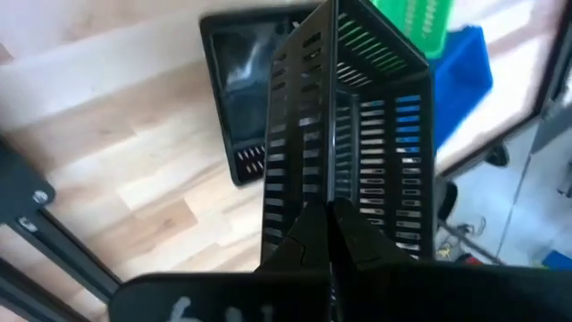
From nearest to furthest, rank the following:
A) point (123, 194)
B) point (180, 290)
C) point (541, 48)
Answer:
point (180, 290)
point (123, 194)
point (541, 48)

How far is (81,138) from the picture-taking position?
255 mm

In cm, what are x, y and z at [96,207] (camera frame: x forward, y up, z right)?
(28.8, -4.5, -19.3)

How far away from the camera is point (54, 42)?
0.218 meters

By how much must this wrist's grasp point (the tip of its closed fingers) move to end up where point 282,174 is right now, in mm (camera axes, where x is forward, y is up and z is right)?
(22, 13, -13)

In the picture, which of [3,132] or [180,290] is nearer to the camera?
[180,290]

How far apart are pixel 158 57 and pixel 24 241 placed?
0.685ft

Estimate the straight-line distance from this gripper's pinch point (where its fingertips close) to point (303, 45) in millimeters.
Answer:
74

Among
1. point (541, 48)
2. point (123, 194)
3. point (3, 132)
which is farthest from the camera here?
point (541, 48)

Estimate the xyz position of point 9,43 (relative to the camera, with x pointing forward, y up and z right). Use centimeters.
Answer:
(20.6, 8.5, -20.0)

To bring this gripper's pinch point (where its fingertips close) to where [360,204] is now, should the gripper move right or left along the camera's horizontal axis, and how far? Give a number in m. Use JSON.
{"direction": "right", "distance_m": 0.041}

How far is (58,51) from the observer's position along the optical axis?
221 millimetres

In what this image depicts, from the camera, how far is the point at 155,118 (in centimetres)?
28.0

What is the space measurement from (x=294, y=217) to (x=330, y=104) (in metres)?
0.049

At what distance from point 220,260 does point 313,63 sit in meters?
0.357

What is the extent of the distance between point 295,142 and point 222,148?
0.220 metres

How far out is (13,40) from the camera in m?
0.207

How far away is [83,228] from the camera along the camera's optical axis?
29.2 centimetres

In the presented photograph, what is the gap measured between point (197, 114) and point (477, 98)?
0.388m

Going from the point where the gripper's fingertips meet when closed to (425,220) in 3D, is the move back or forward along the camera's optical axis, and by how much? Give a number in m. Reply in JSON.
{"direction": "forward", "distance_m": 0.066}

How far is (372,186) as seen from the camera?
0.652 ft

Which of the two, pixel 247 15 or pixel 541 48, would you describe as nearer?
pixel 247 15

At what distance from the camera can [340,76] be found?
0.615 feet

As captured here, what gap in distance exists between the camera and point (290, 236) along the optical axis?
7.4cm

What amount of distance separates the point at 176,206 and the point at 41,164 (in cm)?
13.1

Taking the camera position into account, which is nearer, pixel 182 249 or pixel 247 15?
pixel 247 15

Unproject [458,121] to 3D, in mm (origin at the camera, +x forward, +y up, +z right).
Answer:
(415, 59, 246)
